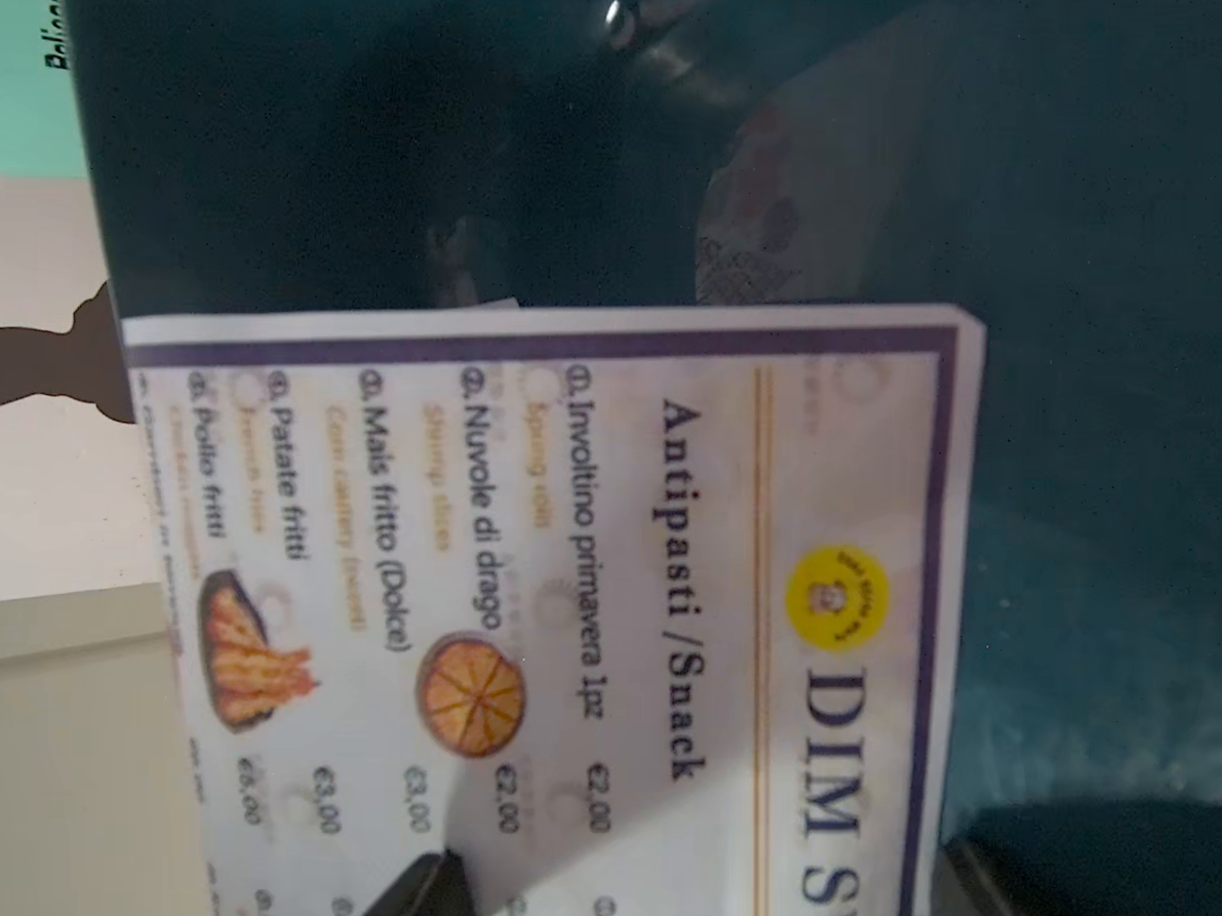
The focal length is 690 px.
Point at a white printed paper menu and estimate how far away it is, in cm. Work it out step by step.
Location: (566, 556)
Edge pixels: (188, 725), (949, 720)
Apparent size = √((949 − 188)² + (725 − 720)²) = 761 px
True size ≈ 9.6 cm
Distance from the camera = focal length × true size / apparent size = 690 × 9.6 / 761 = 8.7 cm
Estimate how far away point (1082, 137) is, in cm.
6.8
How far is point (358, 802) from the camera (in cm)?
9.1
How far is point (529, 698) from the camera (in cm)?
8.6
